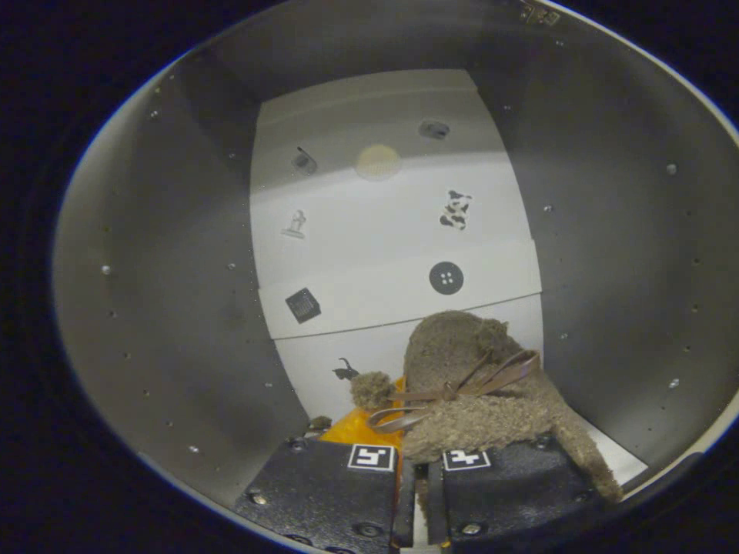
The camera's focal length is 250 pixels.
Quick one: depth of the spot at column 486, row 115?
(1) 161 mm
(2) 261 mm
2

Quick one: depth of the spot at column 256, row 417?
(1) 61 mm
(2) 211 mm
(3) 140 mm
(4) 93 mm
2

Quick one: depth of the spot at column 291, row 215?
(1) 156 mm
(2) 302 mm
2

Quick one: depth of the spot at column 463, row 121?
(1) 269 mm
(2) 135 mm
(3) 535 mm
1

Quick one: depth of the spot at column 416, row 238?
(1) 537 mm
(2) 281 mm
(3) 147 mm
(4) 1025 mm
2

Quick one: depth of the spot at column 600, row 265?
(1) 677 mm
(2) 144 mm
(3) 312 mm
2

